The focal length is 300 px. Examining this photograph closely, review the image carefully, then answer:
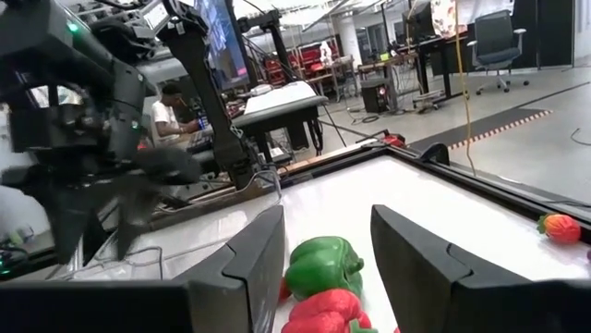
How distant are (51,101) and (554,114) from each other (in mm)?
4014

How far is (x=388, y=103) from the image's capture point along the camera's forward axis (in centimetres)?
476.4

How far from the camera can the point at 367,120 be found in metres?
4.69

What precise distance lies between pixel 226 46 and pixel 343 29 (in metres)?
4.39

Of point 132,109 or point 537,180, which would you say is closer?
point 132,109

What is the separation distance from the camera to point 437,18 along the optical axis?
4257 millimetres

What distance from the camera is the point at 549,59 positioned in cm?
431.7

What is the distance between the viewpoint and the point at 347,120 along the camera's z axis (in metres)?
4.95

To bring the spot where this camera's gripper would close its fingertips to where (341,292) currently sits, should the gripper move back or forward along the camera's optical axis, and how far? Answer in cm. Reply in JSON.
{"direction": "forward", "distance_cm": 16.3}

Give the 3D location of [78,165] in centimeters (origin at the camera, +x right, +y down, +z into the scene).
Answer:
(-20.8, -0.5, 28.1)

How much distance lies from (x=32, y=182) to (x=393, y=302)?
0.34 m

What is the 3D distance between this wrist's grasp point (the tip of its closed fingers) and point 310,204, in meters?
0.51

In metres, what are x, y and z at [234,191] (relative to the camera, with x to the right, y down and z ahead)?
(-0.163, 0.056, 0.762)

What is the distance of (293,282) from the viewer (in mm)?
331

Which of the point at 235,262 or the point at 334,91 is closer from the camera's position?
the point at 235,262

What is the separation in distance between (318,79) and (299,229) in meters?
4.87

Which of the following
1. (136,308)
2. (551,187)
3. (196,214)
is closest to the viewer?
(136,308)

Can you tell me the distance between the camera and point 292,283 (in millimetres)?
331

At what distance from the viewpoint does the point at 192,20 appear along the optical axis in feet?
1.75

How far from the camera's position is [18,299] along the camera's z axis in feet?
0.12

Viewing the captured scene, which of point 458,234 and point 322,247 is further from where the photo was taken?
point 458,234

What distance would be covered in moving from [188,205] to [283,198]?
232 mm

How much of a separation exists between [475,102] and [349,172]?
4303 mm

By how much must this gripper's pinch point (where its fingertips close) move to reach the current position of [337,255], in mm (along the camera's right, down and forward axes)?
(31, 73, 212)

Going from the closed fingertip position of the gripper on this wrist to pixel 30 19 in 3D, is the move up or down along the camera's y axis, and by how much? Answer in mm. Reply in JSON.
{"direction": "up", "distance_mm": 143}

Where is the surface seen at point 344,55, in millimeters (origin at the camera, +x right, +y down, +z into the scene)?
(786, -1927, 5074)

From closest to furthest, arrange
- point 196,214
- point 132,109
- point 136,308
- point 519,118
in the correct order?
1. point 136,308
2. point 132,109
3. point 196,214
4. point 519,118
